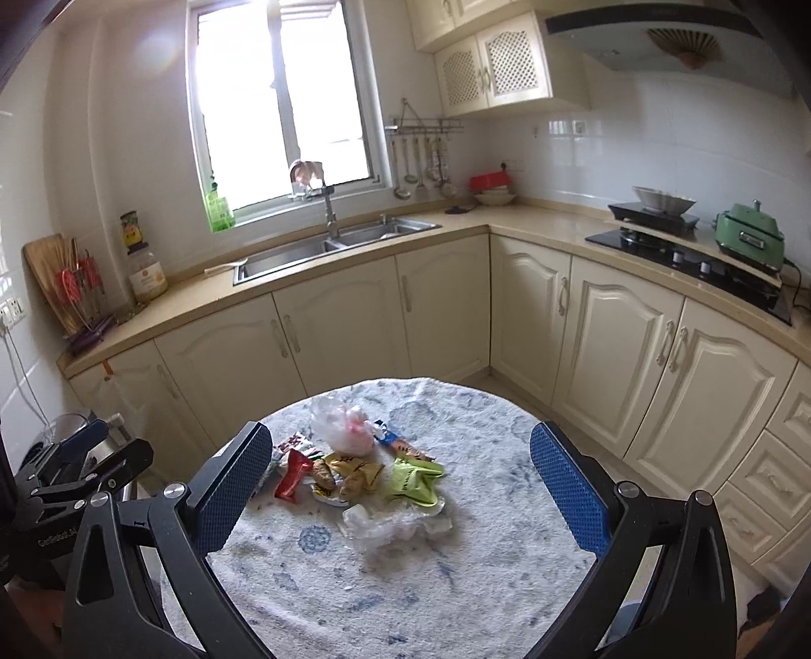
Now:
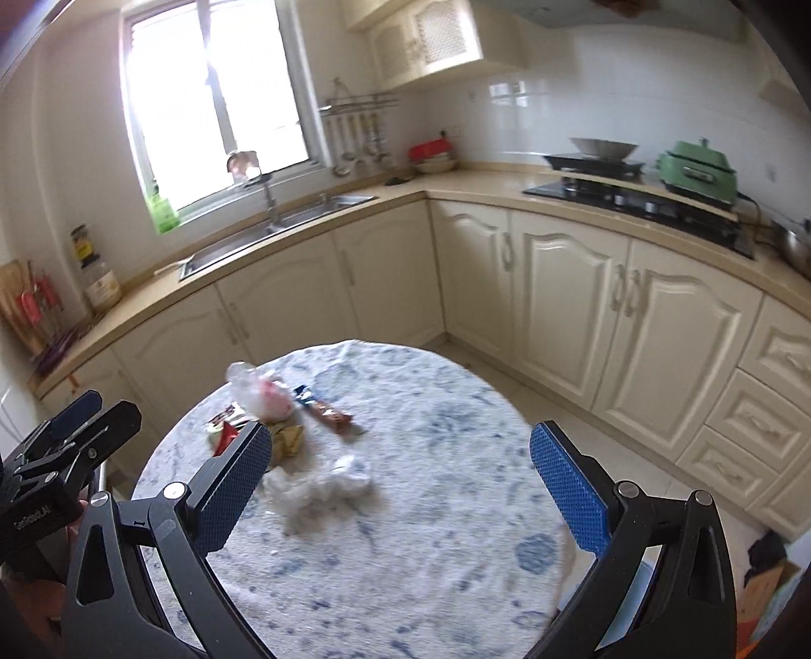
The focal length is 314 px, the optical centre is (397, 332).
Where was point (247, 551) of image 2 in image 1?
[317, 585]
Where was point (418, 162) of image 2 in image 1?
[478, 192]
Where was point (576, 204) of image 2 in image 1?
[635, 257]
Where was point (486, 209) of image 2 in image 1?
[547, 252]
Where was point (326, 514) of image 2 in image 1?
[406, 553]
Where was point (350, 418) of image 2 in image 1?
[431, 461]
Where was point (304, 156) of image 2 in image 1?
[366, 173]
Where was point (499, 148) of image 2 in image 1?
[557, 187]
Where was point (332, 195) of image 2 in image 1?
[392, 217]
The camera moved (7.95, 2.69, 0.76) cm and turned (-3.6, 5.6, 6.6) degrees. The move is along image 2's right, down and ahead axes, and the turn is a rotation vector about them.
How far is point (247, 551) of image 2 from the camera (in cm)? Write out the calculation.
Same point in image 1: (317, 585)
Lens distortion: too large to triangulate
Depth ≈ 23.5 cm
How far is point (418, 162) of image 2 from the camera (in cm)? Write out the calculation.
Same point in image 1: (478, 192)
Lens distortion: too large to triangulate
Depth ≈ 151.2 cm
